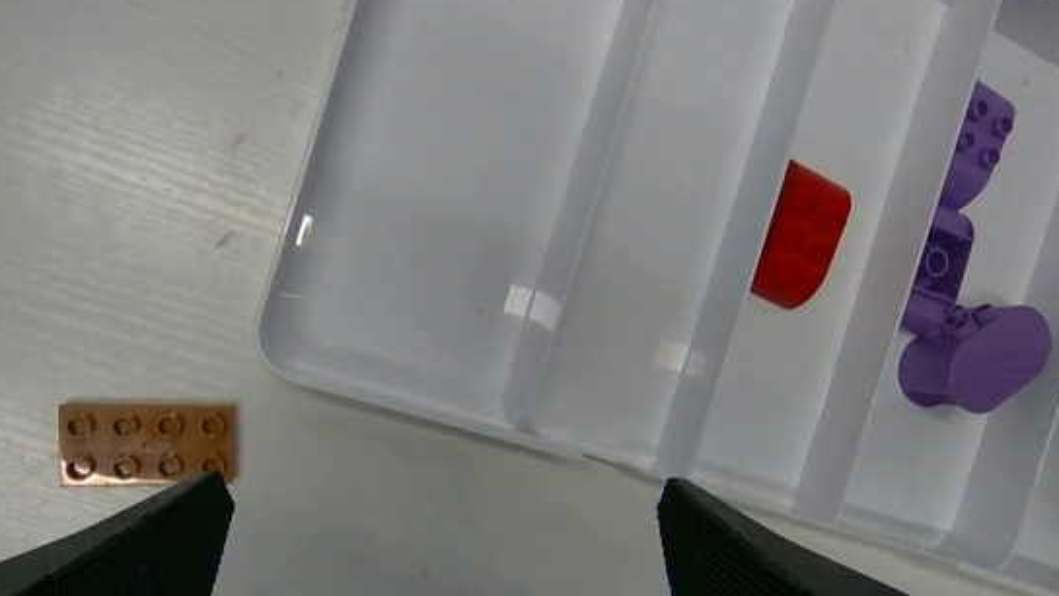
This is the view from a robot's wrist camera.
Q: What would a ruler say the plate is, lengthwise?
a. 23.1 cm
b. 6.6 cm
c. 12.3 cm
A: b.
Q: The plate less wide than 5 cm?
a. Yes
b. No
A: a.
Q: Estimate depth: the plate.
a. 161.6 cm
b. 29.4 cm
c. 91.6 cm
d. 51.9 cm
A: b.
